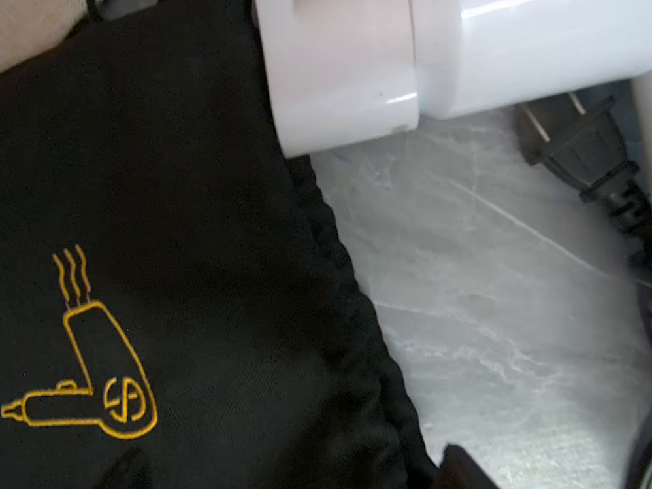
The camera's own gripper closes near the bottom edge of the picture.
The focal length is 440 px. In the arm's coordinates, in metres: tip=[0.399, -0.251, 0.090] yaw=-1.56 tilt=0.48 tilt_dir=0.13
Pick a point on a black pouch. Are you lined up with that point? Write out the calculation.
Black pouch: pixel (46, 328)
Going straight down, the gripper lands at: (306, 380)
Error right in the image: about -0.101 m
Error up in the image: about 0.013 m
Image right, in the arm's axes = (cos(yaw), sin(yaw)) = (cos(-1.56), sin(-1.56)) = (0.011, -1.000)
Image up, in the arm's axes = (-sin(yaw), cos(yaw)) = (1.000, 0.011)
Move = error right * image right + error up * image up = -0.101 * (0.011, -1.000) + 0.013 * (1.000, 0.011) = (0.012, 0.101) m
Target = tip + move = (0.399, -0.251) + (0.012, 0.101) = (0.411, -0.150) m
Length of the move = sqrt(0.012^2 + 0.101^2) = 0.102 m
Lined up (within 0.02 m)? 0.102 >= 0.02, so no
